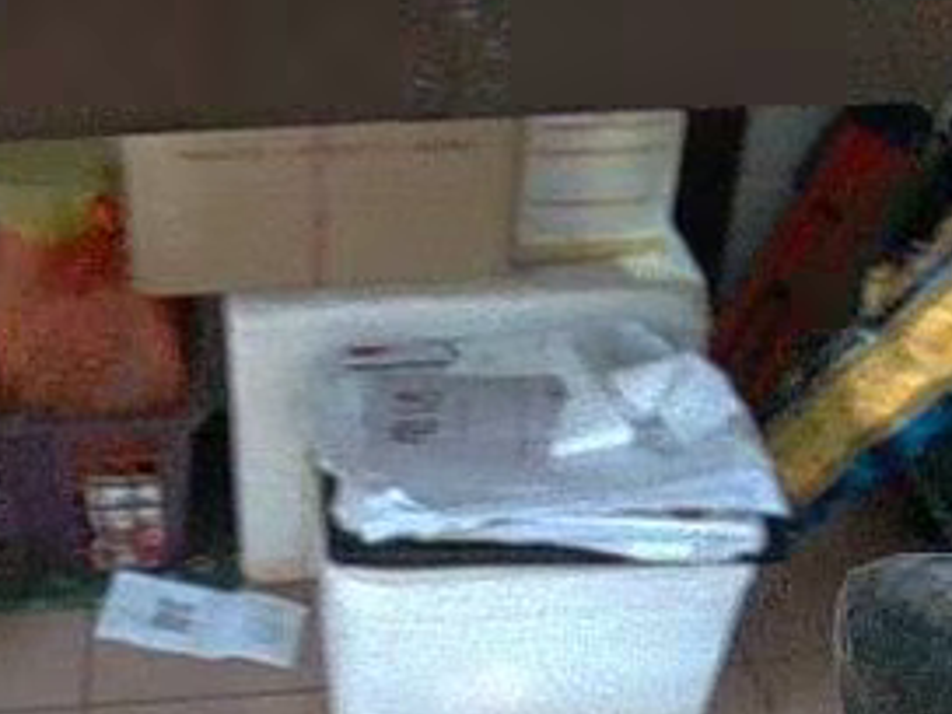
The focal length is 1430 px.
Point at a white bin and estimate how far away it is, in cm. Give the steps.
Pixel: (446, 656)
Endpoints: (326, 657), (721, 661)
Apparent size = sqrt((721 - 326)**2 + (661 - 657)**2) = 395 px
Physical size ~ 29.5 cm
Distance = focal length * physical size / apparent size = 1430 * 29.5 / 395 = 106.8 cm
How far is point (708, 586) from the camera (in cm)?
100.9
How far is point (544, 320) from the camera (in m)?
1.109
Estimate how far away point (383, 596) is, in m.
1.001
